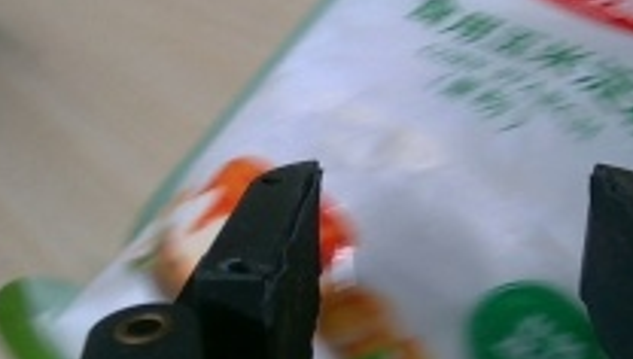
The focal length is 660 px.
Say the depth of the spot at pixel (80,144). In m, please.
Roughly 0.230 metres.
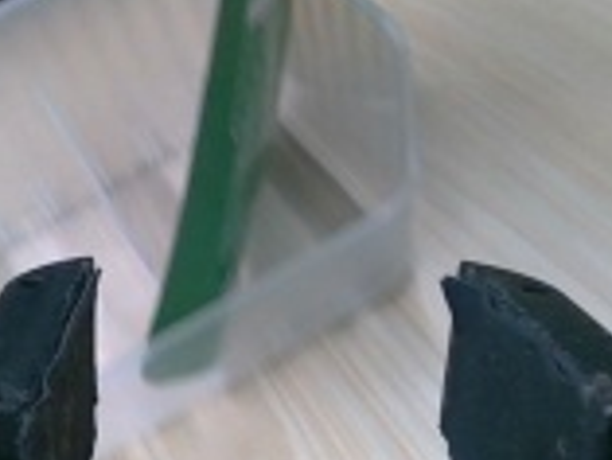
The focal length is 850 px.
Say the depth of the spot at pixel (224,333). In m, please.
Roughly 0.257 metres.
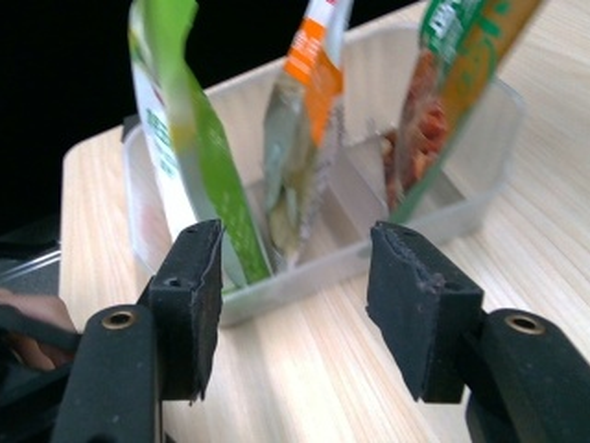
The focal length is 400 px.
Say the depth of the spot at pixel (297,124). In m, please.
Roughly 0.246 metres.
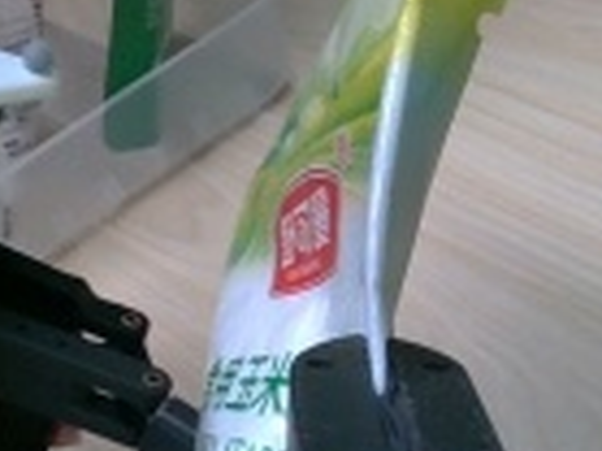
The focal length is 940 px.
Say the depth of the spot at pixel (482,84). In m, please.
Roughly 0.411 metres.
